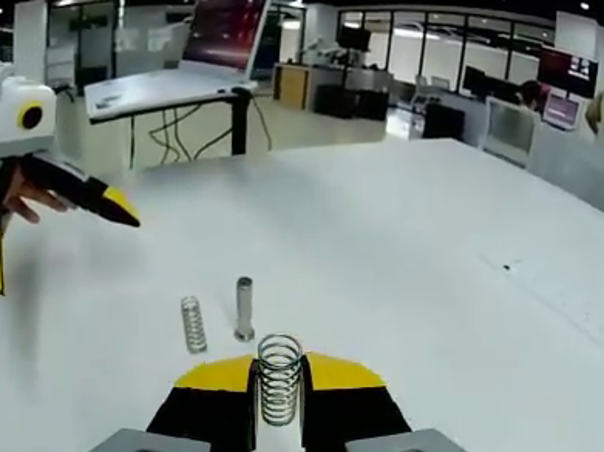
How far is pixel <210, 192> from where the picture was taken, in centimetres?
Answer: Roughly 48cm
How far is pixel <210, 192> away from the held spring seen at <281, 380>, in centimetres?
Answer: Roughly 40cm
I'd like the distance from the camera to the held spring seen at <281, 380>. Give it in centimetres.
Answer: Roughly 11cm
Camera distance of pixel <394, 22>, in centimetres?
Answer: Roughly 513cm
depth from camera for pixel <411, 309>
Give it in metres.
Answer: Roughly 0.30m
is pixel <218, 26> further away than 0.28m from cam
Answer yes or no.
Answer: Yes
